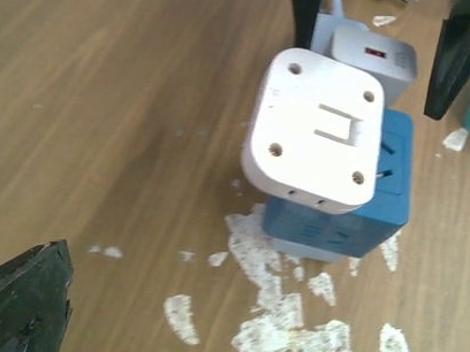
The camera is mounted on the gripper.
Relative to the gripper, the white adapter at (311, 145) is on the right.
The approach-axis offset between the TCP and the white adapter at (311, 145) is 86 millimetres.
